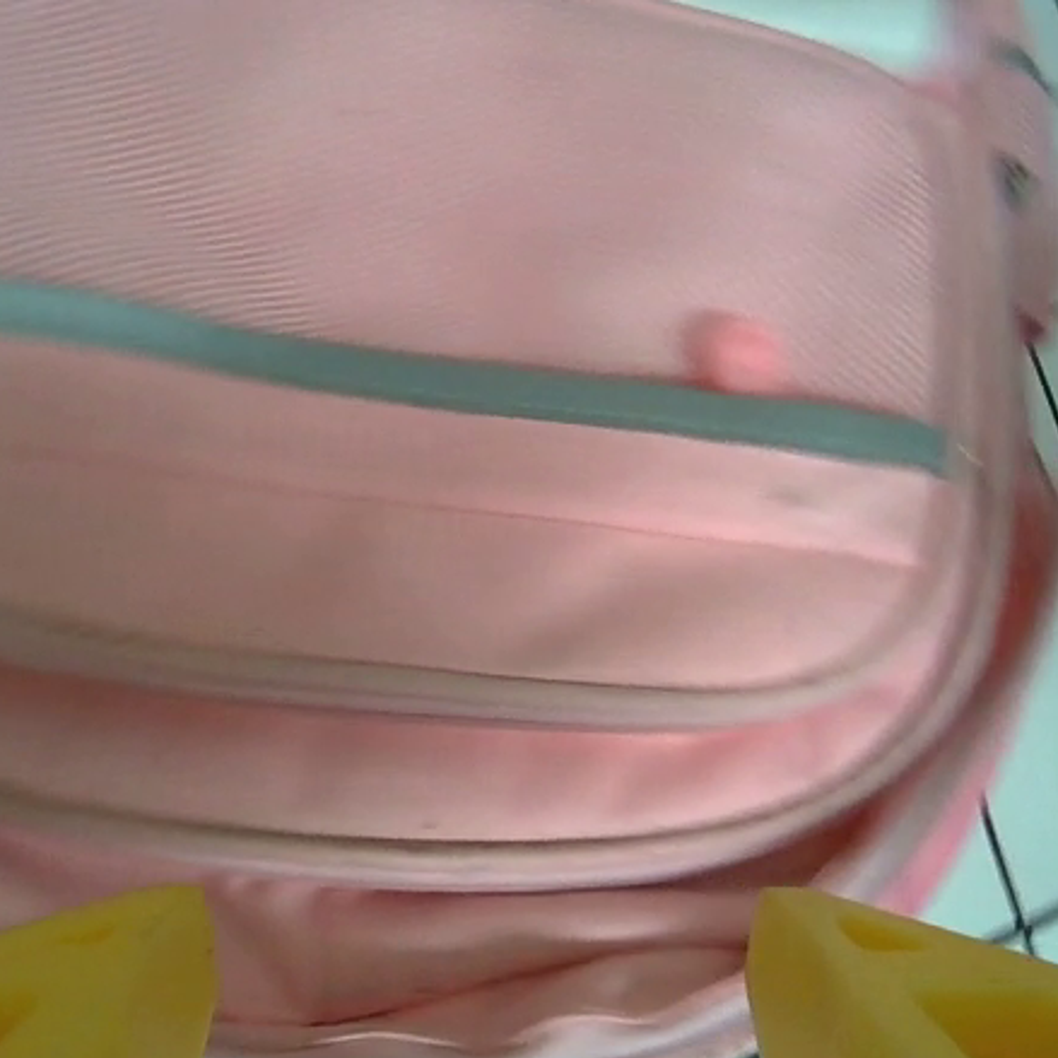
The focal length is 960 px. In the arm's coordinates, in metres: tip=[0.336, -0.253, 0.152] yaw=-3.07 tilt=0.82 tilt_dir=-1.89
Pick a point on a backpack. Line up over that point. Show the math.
Backpack: at (408, 475)
Where the gripper would land: (309, 899)
Gap right in the image: about 0.008 m
Gap up in the image: about 0.070 m
Image right, in the arm's axes = (cos(yaw), sin(yaw)) = (cos(-3.07), sin(-3.07)) = (-0.997, -0.072)
Image up, in the arm's axes = (-sin(yaw), cos(yaw)) = (0.072, -0.997)
Move = gap right * image right + gap up * image up = 0.008 * (-0.997, -0.072) + 0.070 * (0.072, -0.997) = (-0.003, -0.070) m
New position = tip + move = (0.336, -0.253) + (-0.003, -0.070) = (0.333, -0.323) m
Length of the move = sqrt((-0.003)^2 + (-0.070)^2) = 0.070 m
Lined up to begin with (within 0.02 m)? 0.070 >= 0.02, so no
